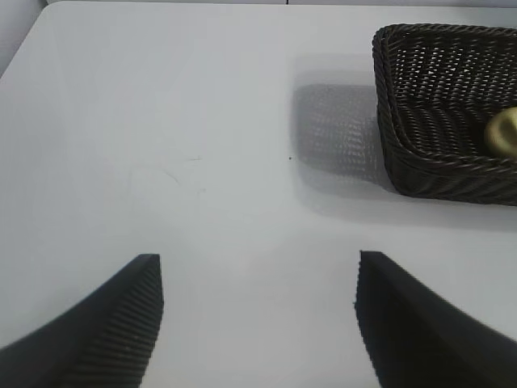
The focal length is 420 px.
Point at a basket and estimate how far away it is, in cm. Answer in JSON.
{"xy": [446, 78], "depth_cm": 49.1}
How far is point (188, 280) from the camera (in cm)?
36.8
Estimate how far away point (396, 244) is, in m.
0.40
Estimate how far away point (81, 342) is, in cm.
7.3
